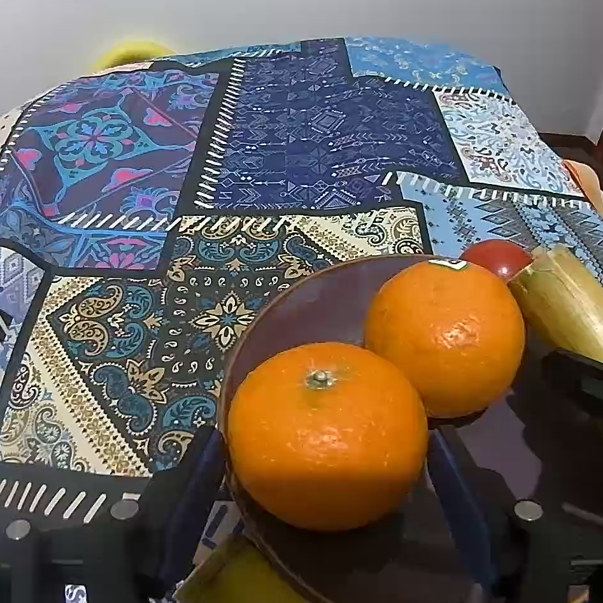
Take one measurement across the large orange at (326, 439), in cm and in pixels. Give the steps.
True span ≈ 5.6 cm
Edge pixels: (326, 342), (326, 530)
Span in pixels = 530 - 342 = 188 px
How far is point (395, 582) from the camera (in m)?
0.110
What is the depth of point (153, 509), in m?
0.071
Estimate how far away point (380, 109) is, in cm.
30.4
